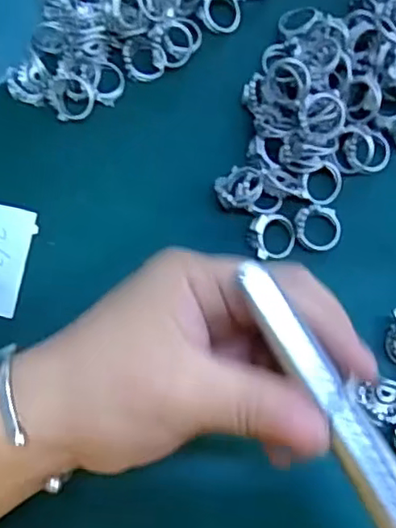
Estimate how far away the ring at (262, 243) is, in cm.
28.8
